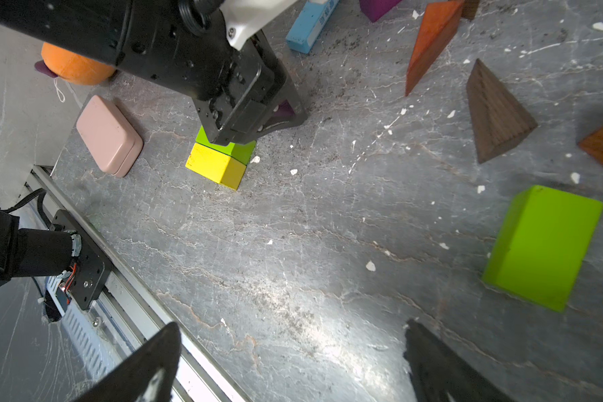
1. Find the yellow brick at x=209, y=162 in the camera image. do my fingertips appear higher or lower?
In the camera image, the fingertips appear lower than the yellow brick at x=209, y=162.
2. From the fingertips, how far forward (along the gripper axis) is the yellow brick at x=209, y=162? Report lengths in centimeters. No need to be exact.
Around 18 centimeters to go.
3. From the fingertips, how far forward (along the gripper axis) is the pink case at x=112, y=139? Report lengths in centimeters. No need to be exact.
Around 28 centimeters to go.
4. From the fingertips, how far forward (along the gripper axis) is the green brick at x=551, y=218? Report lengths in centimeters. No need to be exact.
Around 5 centimeters to go.
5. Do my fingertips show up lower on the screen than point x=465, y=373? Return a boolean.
False.
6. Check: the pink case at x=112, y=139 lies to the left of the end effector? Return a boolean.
True
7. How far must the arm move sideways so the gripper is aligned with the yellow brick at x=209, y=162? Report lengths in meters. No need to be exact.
For the yellow brick at x=209, y=162: 0.10 meters to the left.
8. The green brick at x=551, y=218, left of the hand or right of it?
Looks like right.
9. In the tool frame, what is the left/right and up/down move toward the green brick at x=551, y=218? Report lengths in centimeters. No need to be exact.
To line the gripper up with the green brick at x=551, y=218 in its own frame, it should move 14 centimeters to the right and 2 centimeters up.
